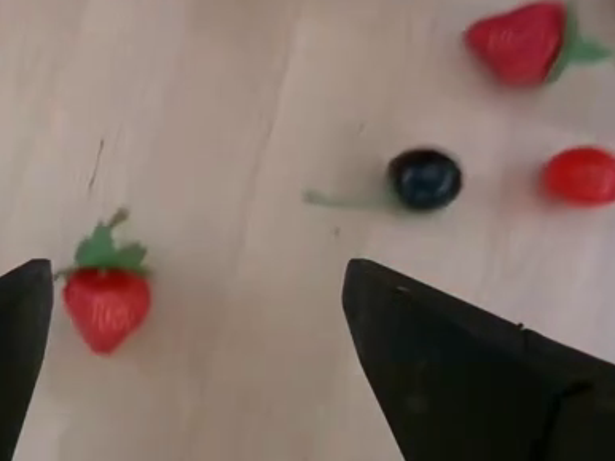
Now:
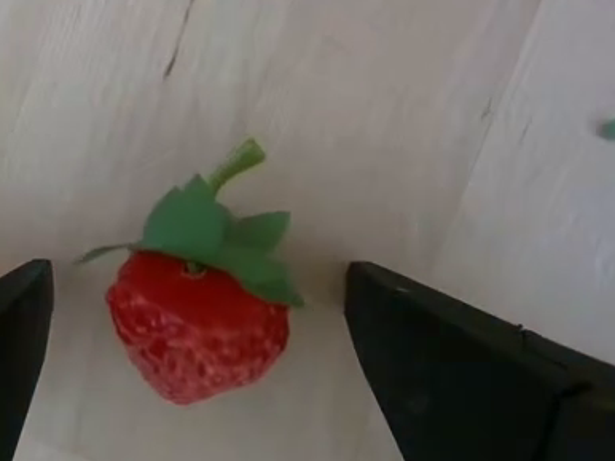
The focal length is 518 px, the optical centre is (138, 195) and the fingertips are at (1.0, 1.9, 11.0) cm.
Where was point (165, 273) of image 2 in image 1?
[90, 276]
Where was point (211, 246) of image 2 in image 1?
[110, 258]
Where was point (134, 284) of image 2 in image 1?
[74, 284]
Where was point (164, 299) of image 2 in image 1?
[90, 289]
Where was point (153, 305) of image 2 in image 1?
[84, 293]
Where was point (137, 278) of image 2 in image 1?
[76, 281]
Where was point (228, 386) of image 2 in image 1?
[125, 335]
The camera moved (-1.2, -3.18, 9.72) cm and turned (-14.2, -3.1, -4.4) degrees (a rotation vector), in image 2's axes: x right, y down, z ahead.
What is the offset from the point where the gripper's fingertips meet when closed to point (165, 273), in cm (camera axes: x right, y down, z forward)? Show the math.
Match in image 1: (90, 276)
Lens distortion: small
With the camera's turn undone = (90, 276) rotated by (14.2, 3.1, 4.4) degrees = (117, 144)
Shift in y = 144 − 273 = -129 px
Pixels from centre = 144 − 195 = -51 px
Depth = (focal length × move down − pixels from centre × move ahead) ÷ shift = (518 × (-3.18) − (-51) × 9.72) ÷ (-129) = (-1647.24 − (-495.72)) ÷ (-129) = -1151.52 ÷ (-129) = 8.9 cm
Right of the camera = (x − centre x) × depth ÷ focal length = (165 − 138) × 8.9 ÷ 518 = 0.5 cm
Down from the camera = (y − centre y) × depth ÷ focal length = (273 − 195) × 8.9 ÷ 518 = 1.3 cm
Offset = (right, down, depth) − fingertips = (0.5, 1.3, 8.9) − (1.0, 1.9, 11.0) = (-0.5, -0.6, -2.1) cm
Would closing now pinch that exact spot? maybe
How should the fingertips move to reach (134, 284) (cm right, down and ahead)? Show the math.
Match in image 1: (74, 284)
Lens distortion: small
With the camera's turn undone = (74, 284) rotated by (14.2, 3.1, 4.4) degrees = (101, 151)
Shift in y = 151 − 284 = -133 px
Pixels from centre = 151 − 195 = -44 px
Depth = (focal length × move down − pixels from centre × move ahead) ÷ shift = (518 × (-3.18) − (-44) × 9.72) ÷ (-133) = (-1647.24 − (-427.68)) ÷ (-133) = -1219.56 ÷ (-133) = 9.2 cm
Right of the camera = (x − centre x) × depth ÷ focal length = (134 − 138) × 9.2 ÷ 518 = -0.1 cm
Down from the camera = (y − centre y) × depth ÷ focal length = (284 − 195) × 9.2 ÷ 518 = 1.6 cm
Offset = (right, down, depth) − fingertips = (-0.1, 1.6, 9.2) − (1.0, 1.9, 11.0) = (-1.1, -0.3, -1.8) cm
Would closing now pinch that exact spot? yes
